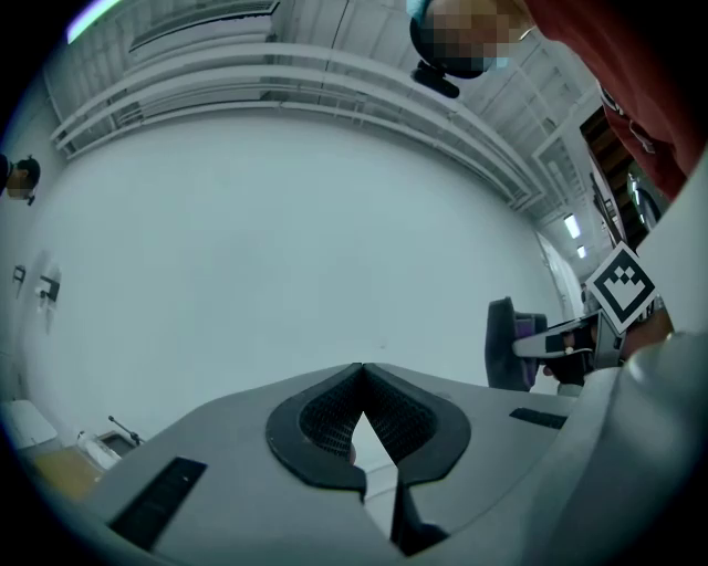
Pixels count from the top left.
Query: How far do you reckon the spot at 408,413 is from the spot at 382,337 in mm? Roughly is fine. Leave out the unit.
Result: 473
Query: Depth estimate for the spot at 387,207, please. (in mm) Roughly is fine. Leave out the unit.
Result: 768
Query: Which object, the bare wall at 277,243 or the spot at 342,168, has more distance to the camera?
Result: spot at 342,168
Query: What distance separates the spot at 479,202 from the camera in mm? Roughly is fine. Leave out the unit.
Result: 1231
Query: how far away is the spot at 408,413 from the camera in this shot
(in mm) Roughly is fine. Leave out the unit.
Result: 65
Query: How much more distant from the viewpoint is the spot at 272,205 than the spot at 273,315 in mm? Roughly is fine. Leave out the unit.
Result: 134
